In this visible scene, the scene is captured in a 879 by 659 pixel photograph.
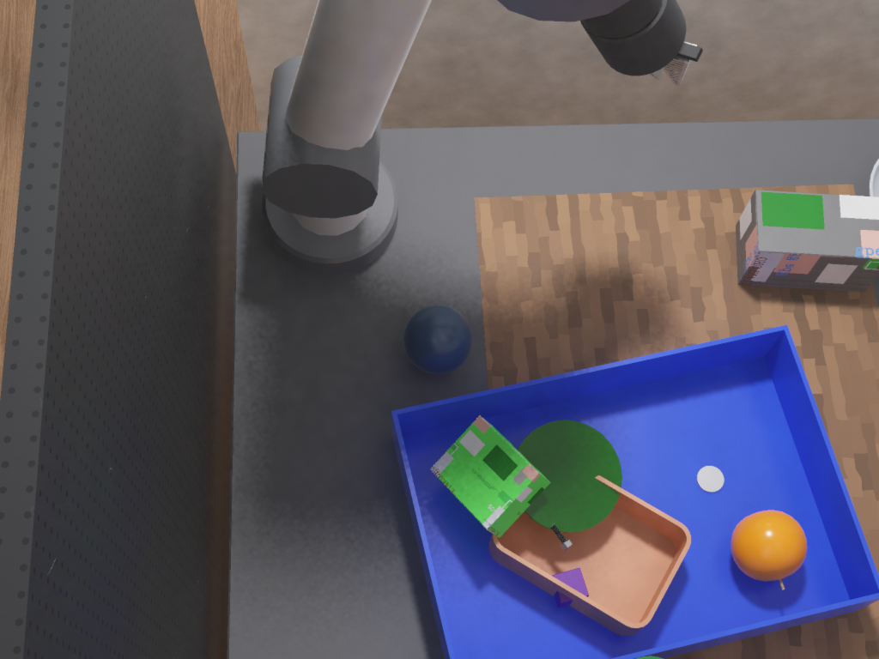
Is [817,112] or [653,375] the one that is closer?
[653,375]

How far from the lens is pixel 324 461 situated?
121.2 cm

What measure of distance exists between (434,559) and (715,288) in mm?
396

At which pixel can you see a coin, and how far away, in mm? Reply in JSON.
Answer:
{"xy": [710, 479], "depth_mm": 1212}

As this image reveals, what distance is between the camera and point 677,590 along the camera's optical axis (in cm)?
117.3

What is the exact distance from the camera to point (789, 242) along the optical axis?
4.016 feet

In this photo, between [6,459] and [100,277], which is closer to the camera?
[6,459]

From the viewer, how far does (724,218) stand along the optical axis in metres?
1.321

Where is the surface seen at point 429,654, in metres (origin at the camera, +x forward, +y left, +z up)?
(1.149, 0.009, -0.292)

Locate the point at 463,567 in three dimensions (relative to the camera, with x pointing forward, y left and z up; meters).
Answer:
(1.175, -0.022, -0.219)

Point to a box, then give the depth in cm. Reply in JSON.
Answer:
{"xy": [809, 241], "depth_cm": 122.5}

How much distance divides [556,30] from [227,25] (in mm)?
791

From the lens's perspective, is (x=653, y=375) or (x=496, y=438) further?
(x=653, y=375)

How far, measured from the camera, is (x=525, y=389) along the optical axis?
117.7 cm

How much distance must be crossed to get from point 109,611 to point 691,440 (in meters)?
0.658

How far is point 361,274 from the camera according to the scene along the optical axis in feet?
4.218

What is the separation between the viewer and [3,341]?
191.5cm

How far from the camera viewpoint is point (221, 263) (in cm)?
129.0

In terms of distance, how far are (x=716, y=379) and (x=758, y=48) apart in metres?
0.540
